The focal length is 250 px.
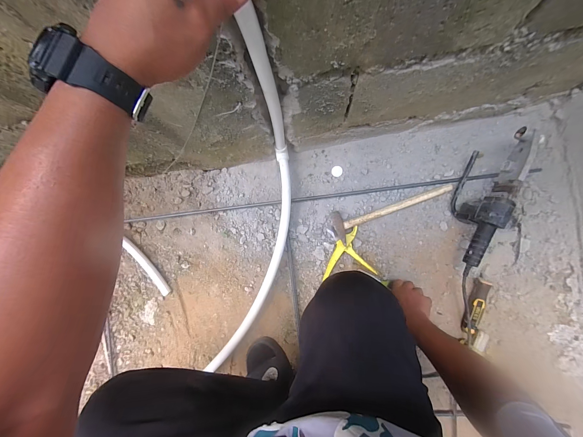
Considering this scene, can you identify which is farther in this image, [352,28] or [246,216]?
[246,216]

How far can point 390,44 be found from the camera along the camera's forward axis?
1.179ft

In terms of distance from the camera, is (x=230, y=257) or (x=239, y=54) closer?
(x=239, y=54)

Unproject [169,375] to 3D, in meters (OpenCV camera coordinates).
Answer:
(-0.216, 0.277, 0.438)

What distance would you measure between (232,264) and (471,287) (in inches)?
25.86

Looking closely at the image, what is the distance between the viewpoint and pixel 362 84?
452 millimetres

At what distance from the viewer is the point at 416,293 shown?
0.60 m

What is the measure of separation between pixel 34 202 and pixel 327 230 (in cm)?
61.7

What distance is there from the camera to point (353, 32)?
1.091 ft

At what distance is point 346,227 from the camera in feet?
2.23

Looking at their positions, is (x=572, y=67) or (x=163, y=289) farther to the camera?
(x=163, y=289)

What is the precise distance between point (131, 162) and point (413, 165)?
30.44 inches

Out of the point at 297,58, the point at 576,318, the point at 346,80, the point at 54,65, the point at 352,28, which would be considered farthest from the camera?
the point at 576,318

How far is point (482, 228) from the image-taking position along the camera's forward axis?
55.9 cm

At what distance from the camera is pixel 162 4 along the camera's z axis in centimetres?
16.5

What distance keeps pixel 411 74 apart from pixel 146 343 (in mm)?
977

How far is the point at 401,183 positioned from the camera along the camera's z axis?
68.0 cm

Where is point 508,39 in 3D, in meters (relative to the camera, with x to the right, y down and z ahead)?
(0.333, -0.275, 0.381)

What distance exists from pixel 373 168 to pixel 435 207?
198mm

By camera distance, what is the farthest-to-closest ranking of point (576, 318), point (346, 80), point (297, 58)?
1. point (576, 318)
2. point (346, 80)
3. point (297, 58)

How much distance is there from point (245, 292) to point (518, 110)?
2.858 ft

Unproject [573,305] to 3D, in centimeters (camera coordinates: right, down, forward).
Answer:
(67.2, 20.6, 59.0)

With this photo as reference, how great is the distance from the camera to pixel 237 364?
2.375 feet
